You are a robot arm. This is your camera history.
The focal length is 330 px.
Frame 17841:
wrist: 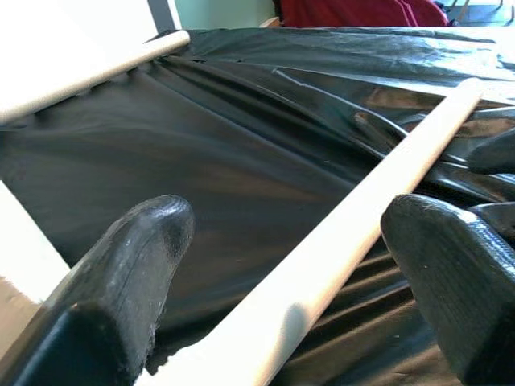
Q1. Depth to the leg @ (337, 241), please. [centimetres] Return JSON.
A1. {"answer_cm": 18.8}

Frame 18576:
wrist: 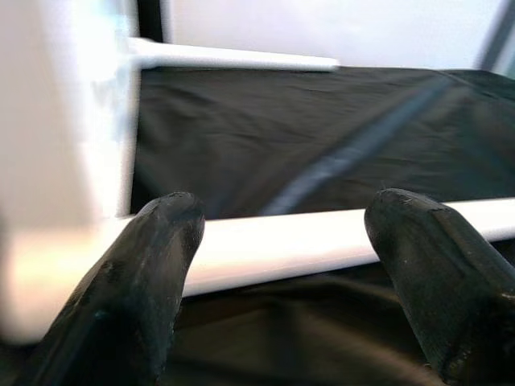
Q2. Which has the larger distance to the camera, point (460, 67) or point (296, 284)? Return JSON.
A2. {"answer": "point (460, 67)"}

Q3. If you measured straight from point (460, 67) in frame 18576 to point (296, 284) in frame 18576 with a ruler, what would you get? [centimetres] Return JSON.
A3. {"answer_cm": 96.2}

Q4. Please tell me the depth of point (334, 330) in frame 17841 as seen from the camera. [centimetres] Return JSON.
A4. {"answer_cm": 18.6}

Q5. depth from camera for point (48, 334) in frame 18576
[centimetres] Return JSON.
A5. {"answer_cm": 5.7}

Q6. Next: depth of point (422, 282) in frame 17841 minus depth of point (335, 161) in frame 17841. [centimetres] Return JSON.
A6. {"answer_cm": -22.0}

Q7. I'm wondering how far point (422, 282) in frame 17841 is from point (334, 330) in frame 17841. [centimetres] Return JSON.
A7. {"answer_cm": 11.8}

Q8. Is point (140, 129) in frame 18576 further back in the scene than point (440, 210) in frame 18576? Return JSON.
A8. {"answer": true}

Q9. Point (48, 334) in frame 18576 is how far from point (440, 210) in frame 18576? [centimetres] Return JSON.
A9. {"answer_cm": 8.1}

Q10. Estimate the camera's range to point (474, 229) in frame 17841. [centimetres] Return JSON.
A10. {"answer_cm": 6.8}

